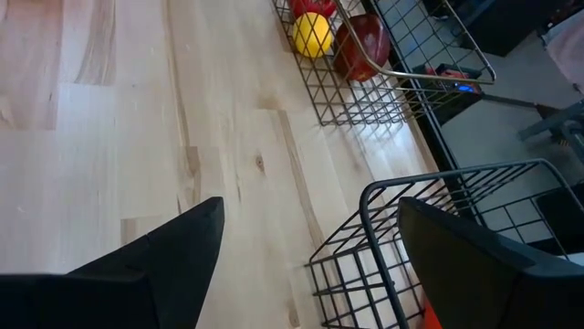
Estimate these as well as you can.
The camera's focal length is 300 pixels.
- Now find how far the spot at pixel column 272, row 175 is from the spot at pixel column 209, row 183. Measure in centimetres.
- I'd say 6.6 cm.
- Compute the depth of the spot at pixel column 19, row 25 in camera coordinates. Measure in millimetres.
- Somewhere near 265 mm.
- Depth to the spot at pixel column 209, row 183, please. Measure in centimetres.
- Roughly 27.6 cm.
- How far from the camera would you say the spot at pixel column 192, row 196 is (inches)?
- Approximately 10.4 in.
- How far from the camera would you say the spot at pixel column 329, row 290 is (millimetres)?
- Somewhere near 278 mm.
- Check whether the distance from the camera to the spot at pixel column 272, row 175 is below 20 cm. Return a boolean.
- False
